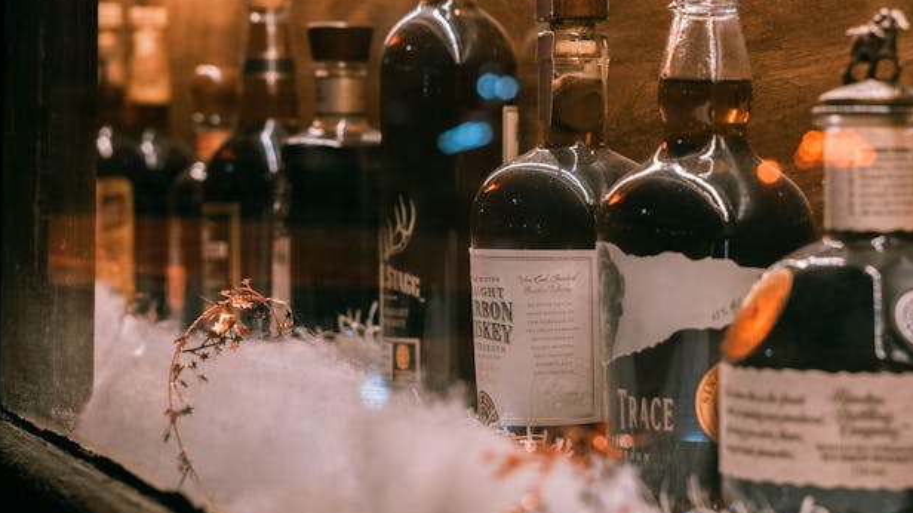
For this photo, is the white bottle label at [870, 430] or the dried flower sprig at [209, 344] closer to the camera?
The white bottle label
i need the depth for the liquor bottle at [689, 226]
Approximately 1.23 m
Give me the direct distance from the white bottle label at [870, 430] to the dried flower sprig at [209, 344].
Approximately 0.43 m
